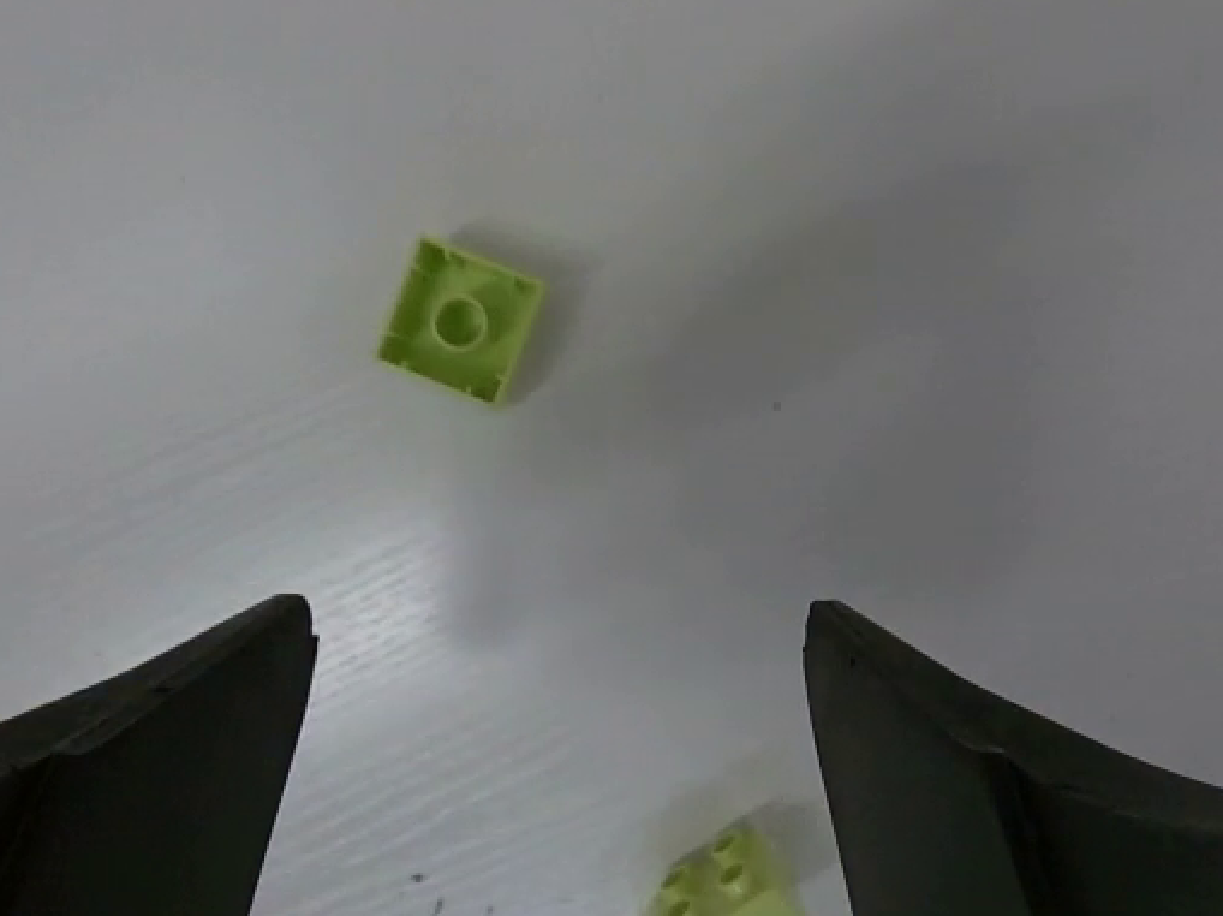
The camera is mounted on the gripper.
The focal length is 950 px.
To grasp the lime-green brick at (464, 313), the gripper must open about 32 millimetres.
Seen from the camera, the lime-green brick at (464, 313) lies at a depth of 225 millimetres.
